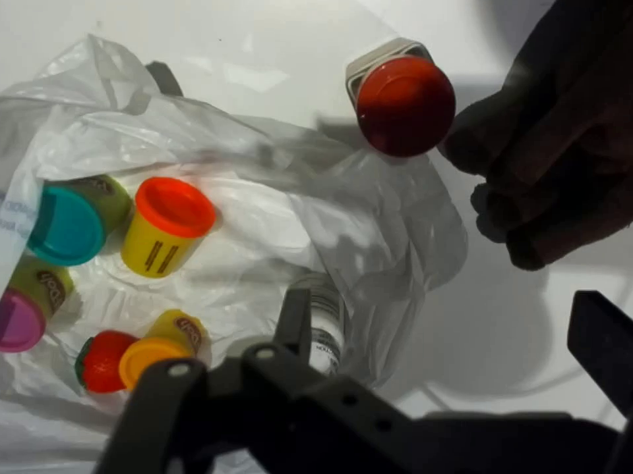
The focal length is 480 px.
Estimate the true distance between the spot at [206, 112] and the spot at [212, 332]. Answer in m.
about 0.193 m

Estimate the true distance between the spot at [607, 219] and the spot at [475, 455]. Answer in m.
about 0.261 m

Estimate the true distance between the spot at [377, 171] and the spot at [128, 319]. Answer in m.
about 0.240 m

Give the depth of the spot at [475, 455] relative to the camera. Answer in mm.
about 79 mm

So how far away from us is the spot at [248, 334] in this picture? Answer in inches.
about 15.0 in

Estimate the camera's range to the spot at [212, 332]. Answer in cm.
about 38.4 cm

